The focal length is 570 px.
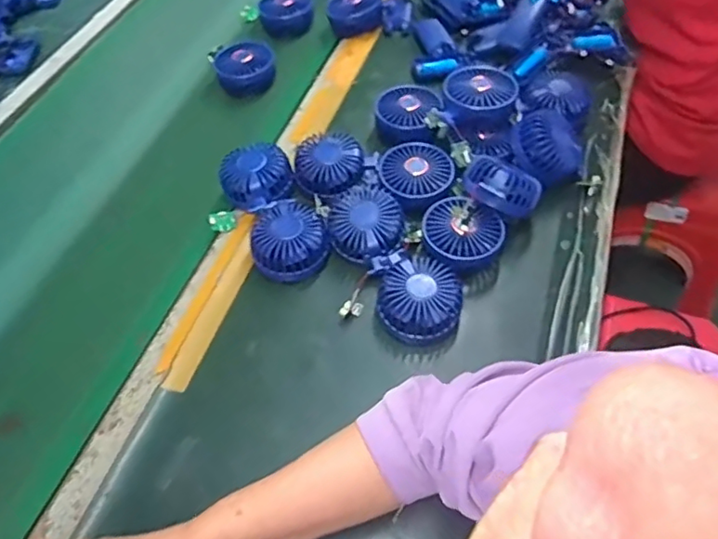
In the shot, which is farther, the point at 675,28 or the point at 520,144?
the point at 675,28

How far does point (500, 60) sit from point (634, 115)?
0.779ft

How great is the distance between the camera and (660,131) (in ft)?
2.891

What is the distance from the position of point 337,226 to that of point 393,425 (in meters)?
0.249

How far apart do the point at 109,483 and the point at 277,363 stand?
0.186m

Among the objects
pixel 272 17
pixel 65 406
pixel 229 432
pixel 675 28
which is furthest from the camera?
pixel 272 17

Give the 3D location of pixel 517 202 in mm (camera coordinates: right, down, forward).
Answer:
(174, -74, 631)

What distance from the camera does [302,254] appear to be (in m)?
0.616

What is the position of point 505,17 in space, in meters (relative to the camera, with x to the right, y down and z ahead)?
(0.211, -0.363, 0.828)

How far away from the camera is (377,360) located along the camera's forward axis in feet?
1.916

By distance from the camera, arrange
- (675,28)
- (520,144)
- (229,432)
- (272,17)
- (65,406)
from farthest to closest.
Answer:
(272,17) > (675,28) > (520,144) > (65,406) > (229,432)

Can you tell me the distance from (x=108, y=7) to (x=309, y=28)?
1.170ft

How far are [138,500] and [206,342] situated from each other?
16.3 centimetres

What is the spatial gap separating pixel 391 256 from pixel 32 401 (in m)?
0.406

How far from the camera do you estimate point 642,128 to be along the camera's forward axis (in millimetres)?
892

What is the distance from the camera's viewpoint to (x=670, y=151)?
0.897 m

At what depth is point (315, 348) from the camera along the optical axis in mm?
599

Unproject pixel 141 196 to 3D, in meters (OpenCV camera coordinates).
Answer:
(-0.281, -0.094, 0.741)

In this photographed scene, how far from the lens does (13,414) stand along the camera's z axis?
1.914ft

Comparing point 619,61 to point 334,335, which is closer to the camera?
point 334,335

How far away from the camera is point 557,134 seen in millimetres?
672

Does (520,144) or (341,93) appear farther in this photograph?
(341,93)

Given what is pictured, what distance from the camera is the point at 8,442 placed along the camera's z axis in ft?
1.855
